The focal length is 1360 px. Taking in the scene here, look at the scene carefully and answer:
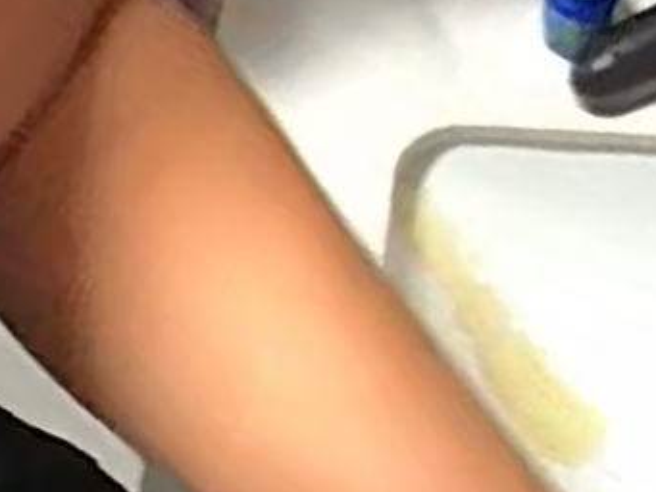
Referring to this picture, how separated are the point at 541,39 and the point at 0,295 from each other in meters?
0.364

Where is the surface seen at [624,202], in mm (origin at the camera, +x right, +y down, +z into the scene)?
(144, -22, 656)

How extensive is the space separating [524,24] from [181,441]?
15.22 inches

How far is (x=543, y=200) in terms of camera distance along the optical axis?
0.661m

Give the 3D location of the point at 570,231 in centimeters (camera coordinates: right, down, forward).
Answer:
(11.7, -0.7, 65.7)

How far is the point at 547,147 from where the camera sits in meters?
0.664

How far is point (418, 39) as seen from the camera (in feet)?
2.265

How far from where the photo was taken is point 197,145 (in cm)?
34.2

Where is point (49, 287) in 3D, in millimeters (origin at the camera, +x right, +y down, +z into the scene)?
(-68, 11, 353)

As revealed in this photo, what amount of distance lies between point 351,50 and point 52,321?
37.4cm

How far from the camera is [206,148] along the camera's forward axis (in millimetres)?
342

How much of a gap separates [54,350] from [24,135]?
0.208 feet

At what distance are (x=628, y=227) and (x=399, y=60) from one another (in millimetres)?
144

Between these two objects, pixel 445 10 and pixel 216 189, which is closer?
pixel 216 189

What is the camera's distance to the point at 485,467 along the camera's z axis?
30.6 centimetres

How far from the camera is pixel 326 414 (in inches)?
12.31

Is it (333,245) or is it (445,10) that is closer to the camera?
(333,245)

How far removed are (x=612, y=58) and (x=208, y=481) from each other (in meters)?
0.371

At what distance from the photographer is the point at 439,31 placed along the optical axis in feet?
2.248

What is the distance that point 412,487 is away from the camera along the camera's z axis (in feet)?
0.993
